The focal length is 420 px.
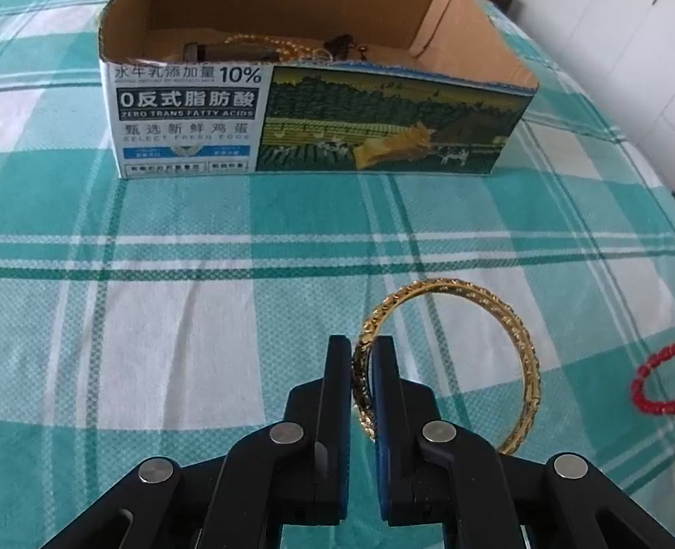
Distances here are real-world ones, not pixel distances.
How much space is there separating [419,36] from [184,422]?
410 mm

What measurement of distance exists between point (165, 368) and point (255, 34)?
0.319 meters

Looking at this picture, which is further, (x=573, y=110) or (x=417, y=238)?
(x=573, y=110)

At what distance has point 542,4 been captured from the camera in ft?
6.603

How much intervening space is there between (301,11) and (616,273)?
0.365 m

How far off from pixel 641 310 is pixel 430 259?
0.194 meters

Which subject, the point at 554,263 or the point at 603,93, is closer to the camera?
the point at 554,263

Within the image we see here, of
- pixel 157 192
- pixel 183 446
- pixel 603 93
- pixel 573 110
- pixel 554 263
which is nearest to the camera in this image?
pixel 183 446

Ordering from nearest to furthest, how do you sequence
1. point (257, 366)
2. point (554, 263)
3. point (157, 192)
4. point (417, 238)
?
point (257, 366), point (157, 192), point (417, 238), point (554, 263)

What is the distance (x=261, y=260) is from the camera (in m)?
0.222

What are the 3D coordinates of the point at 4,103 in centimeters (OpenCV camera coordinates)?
(-26.2, -12.5, 23.3)

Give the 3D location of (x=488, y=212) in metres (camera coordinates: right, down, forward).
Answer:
(0.109, -0.044, 0.290)

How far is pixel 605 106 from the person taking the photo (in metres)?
1.764

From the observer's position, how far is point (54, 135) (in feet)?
0.756

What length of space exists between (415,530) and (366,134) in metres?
0.218

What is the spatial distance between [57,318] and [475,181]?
0.291 metres

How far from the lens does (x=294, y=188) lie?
0.842ft

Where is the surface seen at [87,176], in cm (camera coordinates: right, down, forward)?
(-15.3, -5.6, 22.1)

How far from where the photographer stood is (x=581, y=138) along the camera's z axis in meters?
0.410

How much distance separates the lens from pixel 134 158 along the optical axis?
8.56 inches

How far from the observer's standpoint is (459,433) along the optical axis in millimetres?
79

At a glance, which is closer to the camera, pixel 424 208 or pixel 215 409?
pixel 215 409

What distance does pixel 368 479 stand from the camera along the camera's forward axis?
0.171 metres
